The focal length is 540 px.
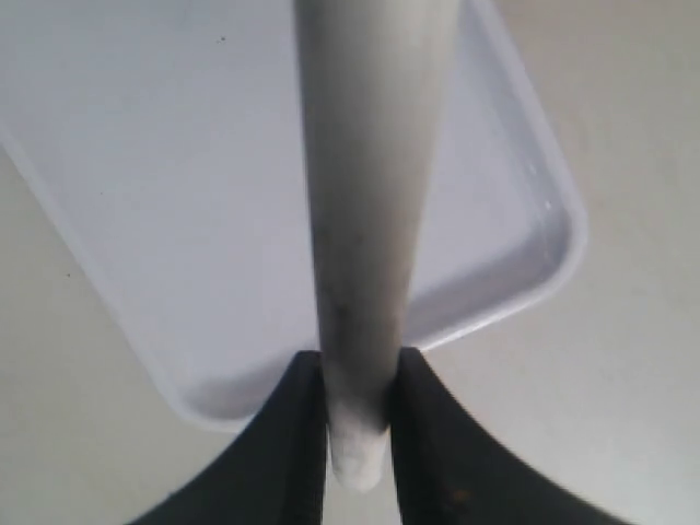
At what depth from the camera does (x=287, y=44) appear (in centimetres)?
21.4

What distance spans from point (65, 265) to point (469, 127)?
0.18 m

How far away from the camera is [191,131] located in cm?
22.3

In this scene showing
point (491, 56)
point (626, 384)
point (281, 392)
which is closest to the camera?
point (281, 392)

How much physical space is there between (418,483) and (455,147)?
16.1 cm

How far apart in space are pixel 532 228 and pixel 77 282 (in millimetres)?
199

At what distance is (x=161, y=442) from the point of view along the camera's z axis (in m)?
0.26

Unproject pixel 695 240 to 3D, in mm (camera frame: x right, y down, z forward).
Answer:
(145, -1, 228)

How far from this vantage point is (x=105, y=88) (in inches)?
8.68

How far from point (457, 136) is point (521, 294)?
74 millimetres

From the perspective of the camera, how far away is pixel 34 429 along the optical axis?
0.859ft

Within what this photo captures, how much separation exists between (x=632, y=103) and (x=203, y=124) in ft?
0.56

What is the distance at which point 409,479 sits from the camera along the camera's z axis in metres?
0.09

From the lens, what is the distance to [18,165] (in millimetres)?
230

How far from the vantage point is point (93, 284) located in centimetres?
24.0

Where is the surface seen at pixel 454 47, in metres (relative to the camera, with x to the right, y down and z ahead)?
(0.041, -0.076, 0.211)

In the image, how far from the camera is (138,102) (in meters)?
0.22

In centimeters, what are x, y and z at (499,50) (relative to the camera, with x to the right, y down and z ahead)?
(5.9, -7.4, 21.1)

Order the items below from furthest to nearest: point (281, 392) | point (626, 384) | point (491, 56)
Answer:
point (626, 384) → point (491, 56) → point (281, 392)

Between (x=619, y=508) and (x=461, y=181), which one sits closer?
(x=461, y=181)

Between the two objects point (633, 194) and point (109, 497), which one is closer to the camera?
point (633, 194)

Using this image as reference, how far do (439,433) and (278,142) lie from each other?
0.532 feet
